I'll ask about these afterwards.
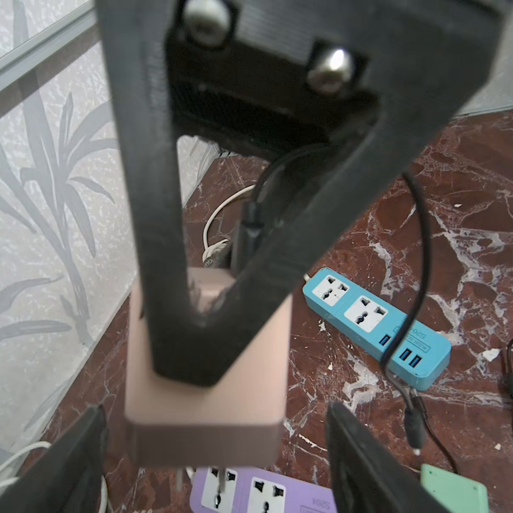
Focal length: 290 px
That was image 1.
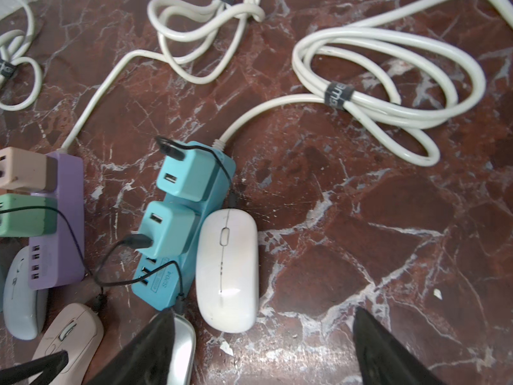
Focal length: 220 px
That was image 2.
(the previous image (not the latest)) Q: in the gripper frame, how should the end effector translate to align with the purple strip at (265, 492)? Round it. 5 centimetres right, 22 centimetres down
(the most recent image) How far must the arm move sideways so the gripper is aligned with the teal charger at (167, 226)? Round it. 8 centimetres left
